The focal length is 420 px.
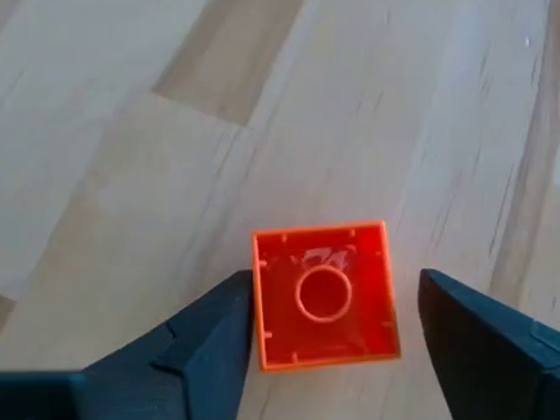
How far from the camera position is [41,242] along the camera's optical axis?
0.116m

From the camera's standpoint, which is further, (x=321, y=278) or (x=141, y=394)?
(x=321, y=278)

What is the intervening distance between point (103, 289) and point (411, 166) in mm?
94

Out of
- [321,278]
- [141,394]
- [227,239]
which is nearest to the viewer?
[141,394]

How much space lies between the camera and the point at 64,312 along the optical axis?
0.368 ft

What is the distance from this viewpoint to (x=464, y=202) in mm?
121

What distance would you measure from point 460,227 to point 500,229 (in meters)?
0.012

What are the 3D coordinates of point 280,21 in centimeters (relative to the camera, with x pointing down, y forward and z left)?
(-6.0, 13.3, 0.0)

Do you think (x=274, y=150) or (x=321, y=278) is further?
(x=274, y=150)

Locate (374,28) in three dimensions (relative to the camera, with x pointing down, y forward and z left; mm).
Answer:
(-59, 134, -31)

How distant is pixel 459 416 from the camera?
82mm

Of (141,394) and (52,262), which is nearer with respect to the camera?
(141,394)

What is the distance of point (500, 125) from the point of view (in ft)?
0.416

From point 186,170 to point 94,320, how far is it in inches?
1.87

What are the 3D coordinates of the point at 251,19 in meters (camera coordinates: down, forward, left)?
(-0.061, 0.133, 0.009)

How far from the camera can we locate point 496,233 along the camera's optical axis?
4.68 inches

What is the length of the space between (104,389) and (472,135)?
122mm

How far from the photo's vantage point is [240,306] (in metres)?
0.087

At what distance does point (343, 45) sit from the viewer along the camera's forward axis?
0.433ft

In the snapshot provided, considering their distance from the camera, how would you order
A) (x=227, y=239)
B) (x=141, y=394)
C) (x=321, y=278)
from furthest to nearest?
(x=227, y=239) > (x=321, y=278) > (x=141, y=394)

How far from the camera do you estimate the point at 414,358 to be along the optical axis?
111mm

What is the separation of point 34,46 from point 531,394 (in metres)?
0.153

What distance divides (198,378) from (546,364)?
52mm
